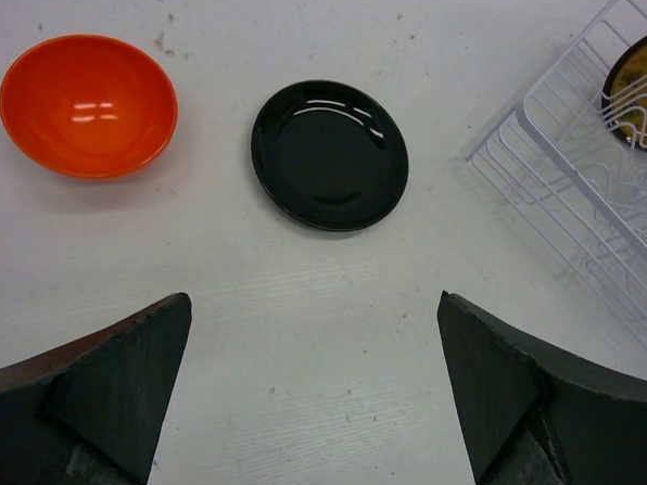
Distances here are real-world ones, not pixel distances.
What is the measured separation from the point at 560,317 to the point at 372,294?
0.703 ft

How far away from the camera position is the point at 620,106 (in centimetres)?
50.8

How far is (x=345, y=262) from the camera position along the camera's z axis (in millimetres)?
385

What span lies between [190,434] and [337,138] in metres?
0.283

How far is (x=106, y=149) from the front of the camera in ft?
1.086

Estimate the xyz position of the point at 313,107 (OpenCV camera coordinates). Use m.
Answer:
(-0.010, -0.128, 0.406)

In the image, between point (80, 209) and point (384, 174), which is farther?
point (384, 174)

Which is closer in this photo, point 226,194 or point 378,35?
point 226,194

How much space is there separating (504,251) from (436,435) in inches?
7.77

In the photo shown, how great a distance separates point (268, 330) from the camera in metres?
0.351

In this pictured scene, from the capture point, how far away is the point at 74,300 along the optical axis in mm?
317

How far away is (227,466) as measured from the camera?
1.038ft

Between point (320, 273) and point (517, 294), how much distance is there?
210 millimetres

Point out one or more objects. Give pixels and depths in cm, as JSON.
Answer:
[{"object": "orange bowl", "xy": [87, 103], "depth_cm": 32.9}, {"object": "black plate", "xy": [330, 154], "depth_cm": 40.0}]

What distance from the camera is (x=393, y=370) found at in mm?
371

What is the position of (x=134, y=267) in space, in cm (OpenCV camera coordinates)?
(-14.9, 2.0, 33.4)

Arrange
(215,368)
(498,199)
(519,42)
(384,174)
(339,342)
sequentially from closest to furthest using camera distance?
(215,368)
(339,342)
(384,174)
(498,199)
(519,42)

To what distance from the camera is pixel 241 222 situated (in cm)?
36.7
